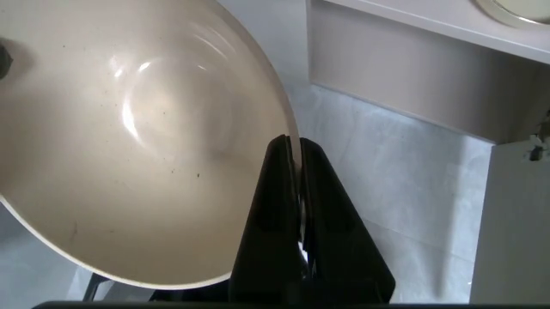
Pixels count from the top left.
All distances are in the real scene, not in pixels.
[request] Can you estimate how far the point at (42, 296) is from the point at (144, 67)?
[reply] 80.3 centimeters
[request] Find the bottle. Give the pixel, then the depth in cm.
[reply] The camera can't see the bottle from here.
